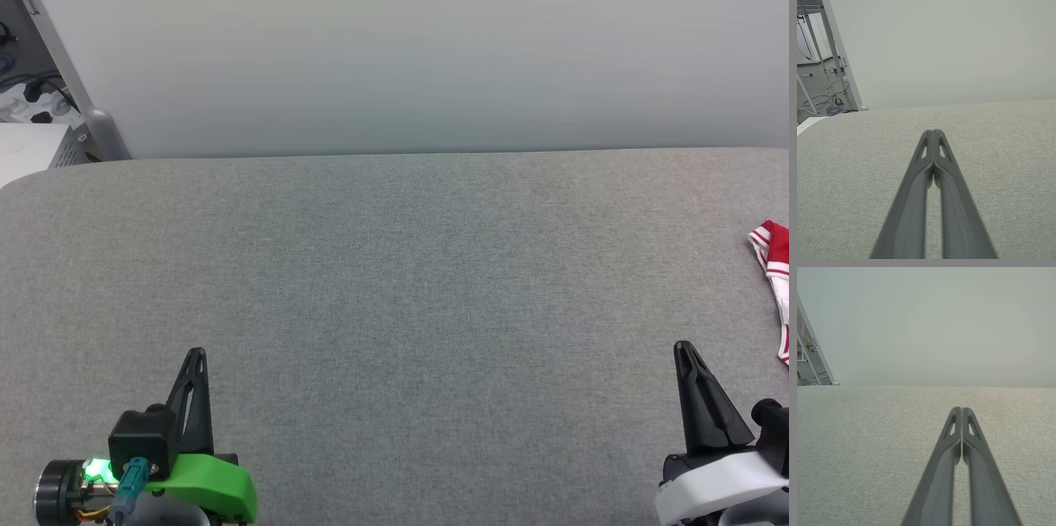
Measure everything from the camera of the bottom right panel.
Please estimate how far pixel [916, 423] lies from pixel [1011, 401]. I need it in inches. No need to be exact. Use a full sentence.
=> From pixel [916, 423] to pixel [1011, 401] it is 9 in.
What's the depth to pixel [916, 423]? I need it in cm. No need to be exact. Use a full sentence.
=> Pixel [916, 423] appears at a camera distance of 35 cm.
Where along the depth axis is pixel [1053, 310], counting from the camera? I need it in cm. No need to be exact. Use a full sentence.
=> Pixel [1053, 310] is at a depth of 47 cm.
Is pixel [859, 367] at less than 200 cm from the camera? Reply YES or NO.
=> YES
